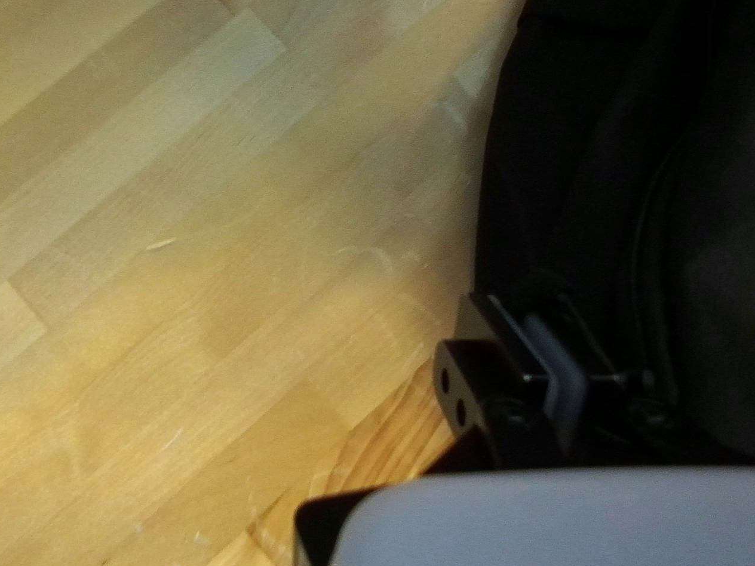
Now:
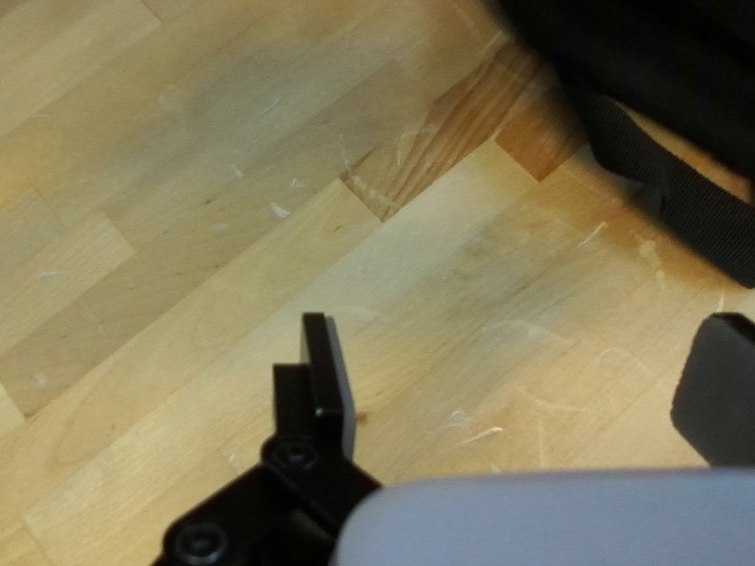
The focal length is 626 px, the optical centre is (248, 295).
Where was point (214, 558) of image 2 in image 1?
on the gripper
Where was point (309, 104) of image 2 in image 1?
[214, 437]
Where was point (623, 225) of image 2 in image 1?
out of view
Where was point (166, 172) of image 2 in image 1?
[59, 523]
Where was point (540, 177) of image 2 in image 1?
hidden
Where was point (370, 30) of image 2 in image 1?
[280, 341]
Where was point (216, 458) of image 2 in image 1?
out of view
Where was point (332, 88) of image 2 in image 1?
[239, 416]
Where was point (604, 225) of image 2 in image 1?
out of view
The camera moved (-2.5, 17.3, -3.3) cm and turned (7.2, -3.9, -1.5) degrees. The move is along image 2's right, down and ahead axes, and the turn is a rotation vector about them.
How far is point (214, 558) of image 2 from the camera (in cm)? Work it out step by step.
Match in image 1: it moves with the camera, so can't triangulate
Depth by eye ≈ 9.2 cm
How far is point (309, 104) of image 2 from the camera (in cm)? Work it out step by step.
Match in image 1: (214, 437)
Lens distortion: small
Without the rotation = (214, 437) rotated by (-7.2, 3.9, 1.5) degrees = (251, 522)
Parallax in y = 522 − 104 = 418 px
Pixels from centre = 522 − 295 = 227 px
Depth = (focal length × move down − pixels from centre × move ahead) ÷ parallax = (626 × 17.3 − 227 × (-3.3)) ÷ 418 = (10829.8 − (-749.1)) ÷ 418 = 11578.9 ÷ 418 = 27.7 cm
